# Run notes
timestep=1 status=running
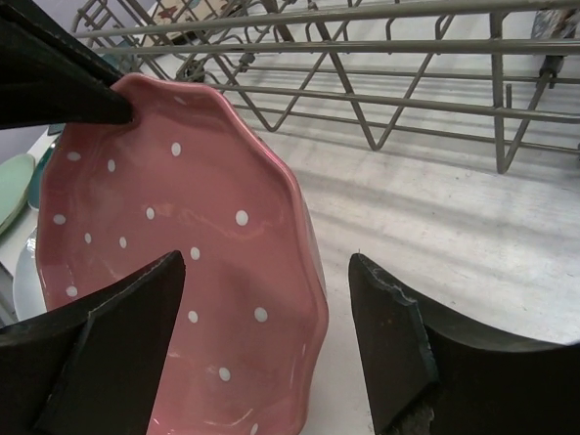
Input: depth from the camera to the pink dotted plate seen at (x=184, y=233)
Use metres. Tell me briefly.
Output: It's about 0.185 m away.
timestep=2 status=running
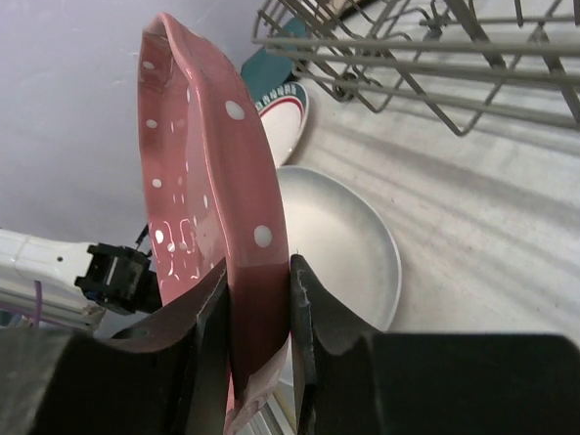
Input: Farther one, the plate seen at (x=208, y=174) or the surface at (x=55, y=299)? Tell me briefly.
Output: The surface at (x=55, y=299), I'd say.
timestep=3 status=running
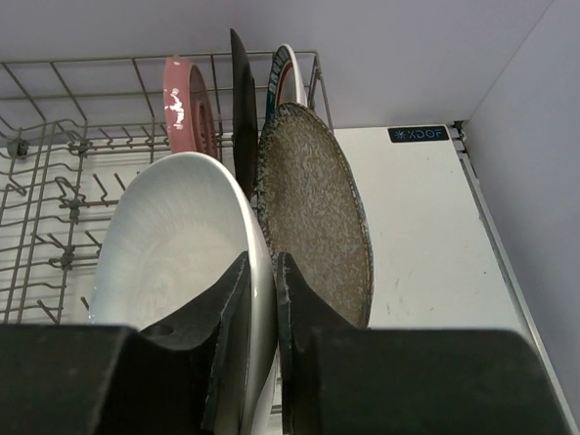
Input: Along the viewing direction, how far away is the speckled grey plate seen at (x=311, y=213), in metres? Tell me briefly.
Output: Around 0.398 m.
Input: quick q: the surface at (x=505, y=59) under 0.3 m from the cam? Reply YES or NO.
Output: NO
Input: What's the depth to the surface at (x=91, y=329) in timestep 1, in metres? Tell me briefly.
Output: Depth: 0.075 m.
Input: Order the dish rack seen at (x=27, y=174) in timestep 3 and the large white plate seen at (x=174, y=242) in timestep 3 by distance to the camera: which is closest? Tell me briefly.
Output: I'd say the large white plate.
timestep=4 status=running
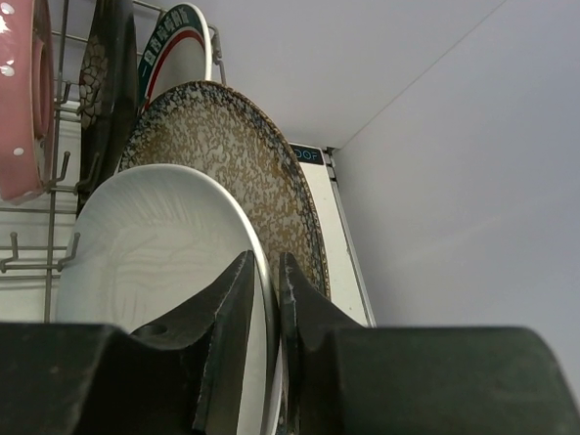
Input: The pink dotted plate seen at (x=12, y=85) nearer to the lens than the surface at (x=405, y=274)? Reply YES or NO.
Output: YES
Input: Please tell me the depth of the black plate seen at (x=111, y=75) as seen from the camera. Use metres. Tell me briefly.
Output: The black plate seen at (x=111, y=75) sits about 0.315 m away.
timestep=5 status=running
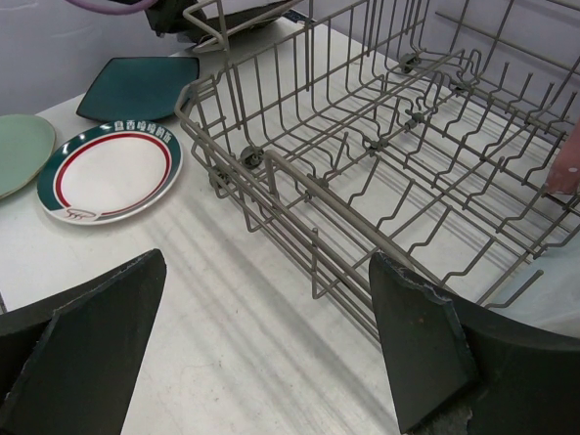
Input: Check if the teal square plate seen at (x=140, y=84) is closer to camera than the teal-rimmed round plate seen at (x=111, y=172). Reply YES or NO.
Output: NO
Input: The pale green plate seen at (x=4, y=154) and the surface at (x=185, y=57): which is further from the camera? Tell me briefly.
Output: I think the surface at (x=185, y=57).
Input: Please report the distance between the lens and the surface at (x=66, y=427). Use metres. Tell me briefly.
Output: Maybe 0.082 m.
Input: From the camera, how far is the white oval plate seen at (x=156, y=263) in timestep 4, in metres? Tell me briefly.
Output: It's 0.257 m away.
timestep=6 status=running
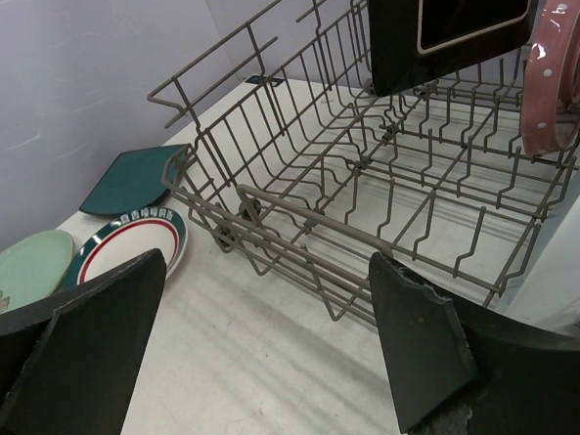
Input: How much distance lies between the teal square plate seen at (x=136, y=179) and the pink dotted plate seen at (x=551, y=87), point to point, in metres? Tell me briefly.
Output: Estimated: 0.633 m.
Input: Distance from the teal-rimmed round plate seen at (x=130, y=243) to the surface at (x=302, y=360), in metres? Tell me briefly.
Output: Around 0.349 m, point to point.
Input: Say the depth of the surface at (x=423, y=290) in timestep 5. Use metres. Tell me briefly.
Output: I'd estimate 0.103 m.
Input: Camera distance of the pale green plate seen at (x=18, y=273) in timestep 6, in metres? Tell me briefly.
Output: 0.625 m, roughly.
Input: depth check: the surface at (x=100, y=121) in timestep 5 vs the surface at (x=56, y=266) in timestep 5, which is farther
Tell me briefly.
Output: The surface at (x=100, y=121) in timestep 5 is farther.
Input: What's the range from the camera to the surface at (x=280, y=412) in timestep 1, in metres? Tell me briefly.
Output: Estimated at 0.165 m.
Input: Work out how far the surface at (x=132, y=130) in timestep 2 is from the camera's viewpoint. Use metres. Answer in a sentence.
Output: The camera is 0.760 m from the surface at (x=132, y=130) in timestep 2.
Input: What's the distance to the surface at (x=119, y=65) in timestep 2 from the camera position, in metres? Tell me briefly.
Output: Roughly 0.710 m.
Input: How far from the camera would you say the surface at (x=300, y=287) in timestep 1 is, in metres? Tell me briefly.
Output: Close to 0.150 m.
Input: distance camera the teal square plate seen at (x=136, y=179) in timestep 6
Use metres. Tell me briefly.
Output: Its depth is about 0.704 m.
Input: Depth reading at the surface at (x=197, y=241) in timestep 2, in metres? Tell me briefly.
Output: Its depth is about 0.235 m.
